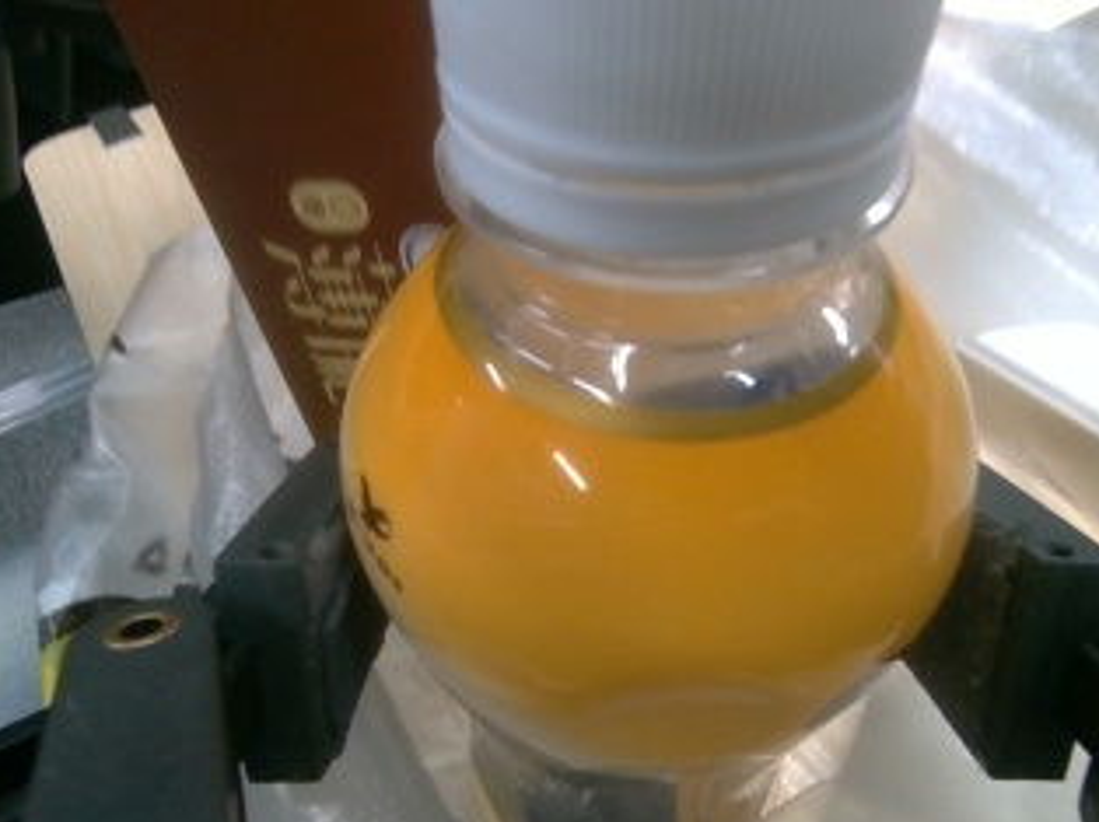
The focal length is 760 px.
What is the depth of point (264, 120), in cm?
10.5
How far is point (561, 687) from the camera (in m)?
0.063
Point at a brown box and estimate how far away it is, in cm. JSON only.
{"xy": [288, 82], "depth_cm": 10.0}
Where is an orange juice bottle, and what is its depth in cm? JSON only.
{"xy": [659, 456], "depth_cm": 6.0}
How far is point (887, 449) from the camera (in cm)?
6.4
